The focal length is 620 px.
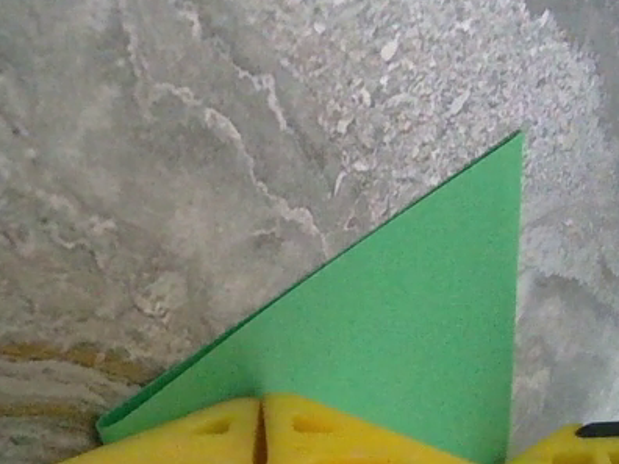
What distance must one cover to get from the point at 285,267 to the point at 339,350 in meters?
0.024

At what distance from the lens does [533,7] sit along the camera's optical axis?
117mm

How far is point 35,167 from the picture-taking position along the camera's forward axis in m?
0.058

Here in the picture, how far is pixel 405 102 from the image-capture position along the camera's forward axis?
0.321 ft

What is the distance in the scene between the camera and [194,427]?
3.10 inches

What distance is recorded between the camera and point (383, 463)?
0.072 m

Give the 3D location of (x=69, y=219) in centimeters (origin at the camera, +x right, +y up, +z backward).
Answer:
(-2.5, 0.1, -6.3)

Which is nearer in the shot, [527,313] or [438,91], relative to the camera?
[438,91]

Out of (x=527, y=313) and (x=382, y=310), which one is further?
(x=527, y=313)

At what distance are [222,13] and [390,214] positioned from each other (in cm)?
4.8

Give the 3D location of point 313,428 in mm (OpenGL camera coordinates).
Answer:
(0, -25, -81)

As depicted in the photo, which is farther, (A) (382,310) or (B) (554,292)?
(B) (554,292)

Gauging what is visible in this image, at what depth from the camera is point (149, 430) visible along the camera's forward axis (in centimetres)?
7.7

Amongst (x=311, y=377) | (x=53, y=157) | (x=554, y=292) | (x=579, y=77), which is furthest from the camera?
(x=554, y=292)

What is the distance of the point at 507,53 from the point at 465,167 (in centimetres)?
2.2

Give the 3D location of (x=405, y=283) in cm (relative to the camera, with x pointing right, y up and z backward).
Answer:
(1.7, -0.9, -11.4)

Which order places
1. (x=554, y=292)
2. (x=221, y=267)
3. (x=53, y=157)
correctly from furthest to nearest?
(x=554, y=292)
(x=221, y=267)
(x=53, y=157)

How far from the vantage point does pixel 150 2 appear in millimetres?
62

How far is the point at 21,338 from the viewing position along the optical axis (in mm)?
63

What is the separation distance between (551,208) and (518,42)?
48 millimetres

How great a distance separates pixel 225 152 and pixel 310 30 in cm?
2.0

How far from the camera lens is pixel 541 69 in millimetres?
126

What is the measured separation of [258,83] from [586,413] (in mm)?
194
